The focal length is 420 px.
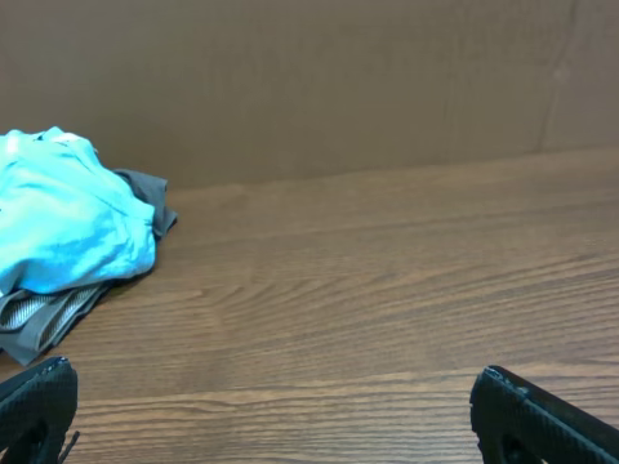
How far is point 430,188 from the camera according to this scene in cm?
55.0

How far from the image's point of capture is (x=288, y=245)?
1.508 ft

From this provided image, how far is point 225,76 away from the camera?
0.526m

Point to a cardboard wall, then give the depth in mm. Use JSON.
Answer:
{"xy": [314, 77], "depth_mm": 538}

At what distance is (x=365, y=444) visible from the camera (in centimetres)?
25.9

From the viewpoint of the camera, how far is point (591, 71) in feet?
1.871

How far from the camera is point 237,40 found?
505 mm

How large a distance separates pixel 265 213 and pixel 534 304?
1.005 feet

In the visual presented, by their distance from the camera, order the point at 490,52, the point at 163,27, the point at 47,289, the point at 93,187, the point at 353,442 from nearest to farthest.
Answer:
the point at 353,442
the point at 47,289
the point at 93,187
the point at 163,27
the point at 490,52

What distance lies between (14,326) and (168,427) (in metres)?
0.151

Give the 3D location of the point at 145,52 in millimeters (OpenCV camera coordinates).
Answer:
(-203, -222, 500)

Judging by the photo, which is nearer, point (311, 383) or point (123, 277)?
point (311, 383)

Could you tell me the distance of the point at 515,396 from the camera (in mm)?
83

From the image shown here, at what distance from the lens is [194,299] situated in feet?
1.274

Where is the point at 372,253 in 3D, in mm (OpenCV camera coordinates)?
(63, 22, 434)

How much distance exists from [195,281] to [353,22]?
0.358m

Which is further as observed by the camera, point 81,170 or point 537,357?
point 81,170

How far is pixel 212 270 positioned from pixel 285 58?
282mm
